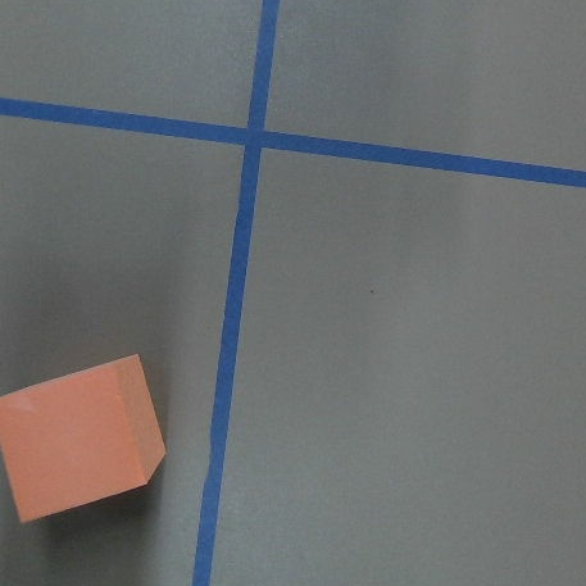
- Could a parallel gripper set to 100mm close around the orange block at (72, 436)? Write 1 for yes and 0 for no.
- 1
